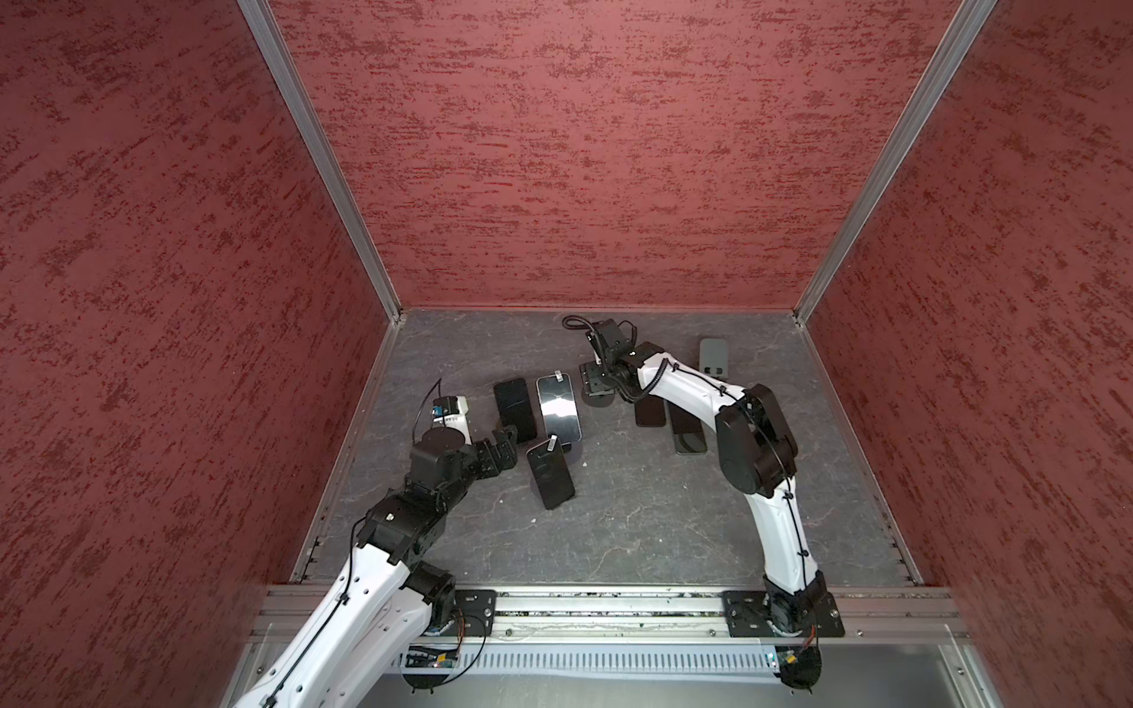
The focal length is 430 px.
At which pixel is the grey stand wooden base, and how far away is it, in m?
(713, 351), 1.038 m
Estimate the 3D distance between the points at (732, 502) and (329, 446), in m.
0.890
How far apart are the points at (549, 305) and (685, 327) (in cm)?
39.7
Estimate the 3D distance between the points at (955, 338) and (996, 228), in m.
0.192
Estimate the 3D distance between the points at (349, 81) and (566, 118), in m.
0.416
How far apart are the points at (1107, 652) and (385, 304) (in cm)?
150.0
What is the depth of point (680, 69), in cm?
78.1
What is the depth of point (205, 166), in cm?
63.3
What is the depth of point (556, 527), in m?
0.854
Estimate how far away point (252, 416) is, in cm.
73.2
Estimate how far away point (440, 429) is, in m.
0.602
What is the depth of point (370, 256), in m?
1.090
